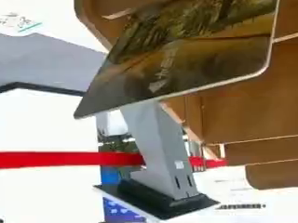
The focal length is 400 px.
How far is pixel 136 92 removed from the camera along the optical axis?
10.4 centimetres

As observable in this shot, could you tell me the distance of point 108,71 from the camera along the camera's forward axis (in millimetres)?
119

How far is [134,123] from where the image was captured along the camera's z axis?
1.540 meters

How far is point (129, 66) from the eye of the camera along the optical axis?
0.115 meters

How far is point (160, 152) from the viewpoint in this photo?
146.3 cm

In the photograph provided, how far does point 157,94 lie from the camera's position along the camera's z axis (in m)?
0.100

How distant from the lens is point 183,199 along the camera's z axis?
4.740ft

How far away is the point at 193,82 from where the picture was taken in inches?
3.85
